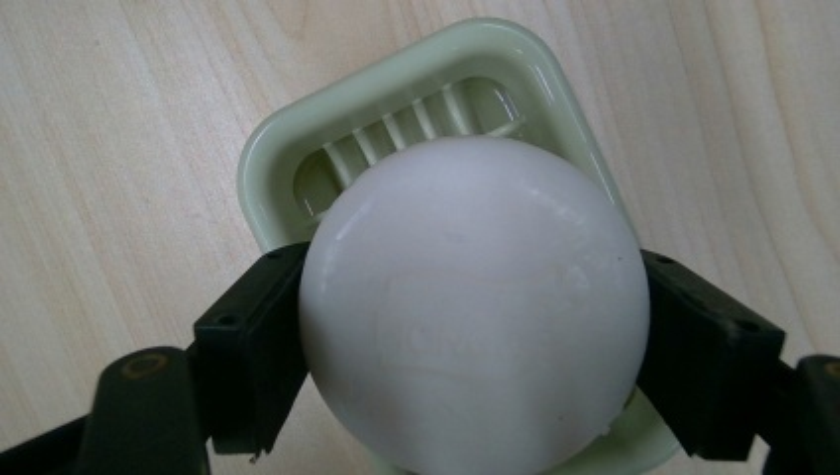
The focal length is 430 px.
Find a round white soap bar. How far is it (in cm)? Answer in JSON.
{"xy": [474, 285], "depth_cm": 6.5}
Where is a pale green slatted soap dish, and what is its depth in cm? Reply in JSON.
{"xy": [474, 84], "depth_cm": 10.8}
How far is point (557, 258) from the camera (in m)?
0.066
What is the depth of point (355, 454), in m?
0.145
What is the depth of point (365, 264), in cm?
6.8
